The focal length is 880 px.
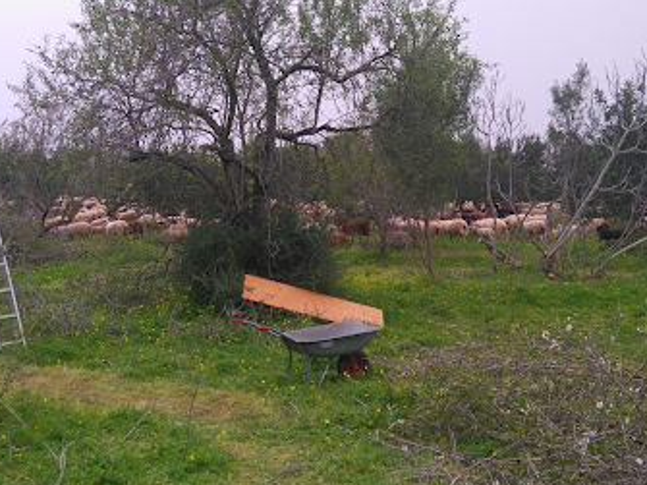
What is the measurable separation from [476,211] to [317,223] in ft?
67.4

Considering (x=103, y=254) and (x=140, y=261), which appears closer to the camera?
(x=140, y=261)

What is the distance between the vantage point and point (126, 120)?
456 inches

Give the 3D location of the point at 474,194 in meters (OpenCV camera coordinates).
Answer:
(5.52, -1.78, 32.59)

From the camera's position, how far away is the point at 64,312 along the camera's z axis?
11.1 metres

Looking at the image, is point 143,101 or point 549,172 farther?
point 549,172

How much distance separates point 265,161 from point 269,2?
219 cm

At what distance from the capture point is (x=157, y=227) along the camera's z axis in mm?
25154

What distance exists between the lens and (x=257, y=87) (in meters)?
12.2

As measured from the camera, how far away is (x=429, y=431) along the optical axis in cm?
666

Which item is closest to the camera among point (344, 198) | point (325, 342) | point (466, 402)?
point (466, 402)

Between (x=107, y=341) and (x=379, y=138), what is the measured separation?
5.23 meters

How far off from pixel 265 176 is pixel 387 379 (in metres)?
5.42

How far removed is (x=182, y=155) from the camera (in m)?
12.2

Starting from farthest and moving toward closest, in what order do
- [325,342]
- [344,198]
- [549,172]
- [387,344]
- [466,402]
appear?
[549,172] > [344,198] > [387,344] > [325,342] > [466,402]

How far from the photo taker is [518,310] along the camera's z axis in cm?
1271

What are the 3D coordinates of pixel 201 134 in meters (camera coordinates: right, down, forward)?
(-1.71, -1.52, 12.29)

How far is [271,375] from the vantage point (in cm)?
862

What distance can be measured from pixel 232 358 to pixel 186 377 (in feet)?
2.77

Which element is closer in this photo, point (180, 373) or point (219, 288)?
point (180, 373)

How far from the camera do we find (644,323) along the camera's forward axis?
38.2 ft

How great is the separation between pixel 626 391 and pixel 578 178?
1731 centimetres

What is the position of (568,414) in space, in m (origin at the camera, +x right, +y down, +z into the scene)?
(1.51, 1.06, 5.51)
